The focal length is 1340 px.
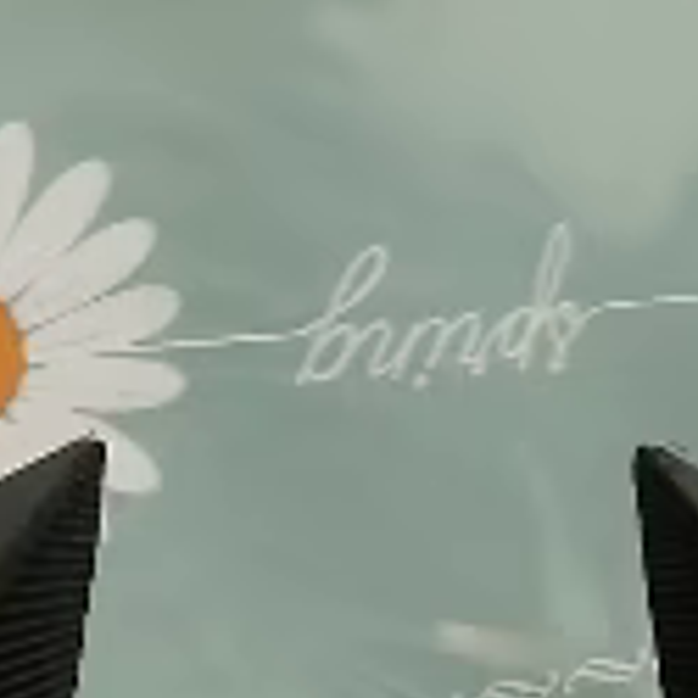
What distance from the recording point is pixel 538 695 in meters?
0.408

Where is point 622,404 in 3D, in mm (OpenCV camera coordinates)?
(86, 18, 422)

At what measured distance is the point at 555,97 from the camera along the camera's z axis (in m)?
0.408

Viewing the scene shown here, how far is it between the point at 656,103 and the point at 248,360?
164 mm

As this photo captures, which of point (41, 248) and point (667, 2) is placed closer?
point (41, 248)

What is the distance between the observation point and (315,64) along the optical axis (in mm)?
369

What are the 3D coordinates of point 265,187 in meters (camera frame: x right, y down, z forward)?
(-0.023, -0.044, 0.363)

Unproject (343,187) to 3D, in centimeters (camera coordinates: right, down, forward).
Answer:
(-0.2, -4.5, 37.4)

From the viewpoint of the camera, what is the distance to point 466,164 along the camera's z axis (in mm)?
393

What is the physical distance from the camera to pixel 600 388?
41.8 centimetres

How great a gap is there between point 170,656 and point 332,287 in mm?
107

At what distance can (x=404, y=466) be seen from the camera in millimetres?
385

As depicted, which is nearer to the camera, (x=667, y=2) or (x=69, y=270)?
(x=69, y=270)

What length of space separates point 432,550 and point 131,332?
11.1 centimetres

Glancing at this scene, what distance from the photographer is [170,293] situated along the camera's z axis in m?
0.351

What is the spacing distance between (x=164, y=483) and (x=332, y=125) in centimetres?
10.8

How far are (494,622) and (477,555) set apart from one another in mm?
21

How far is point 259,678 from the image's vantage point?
365 millimetres

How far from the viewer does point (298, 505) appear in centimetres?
37.0

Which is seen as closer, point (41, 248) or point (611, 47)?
point (41, 248)

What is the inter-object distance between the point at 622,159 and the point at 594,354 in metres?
0.063
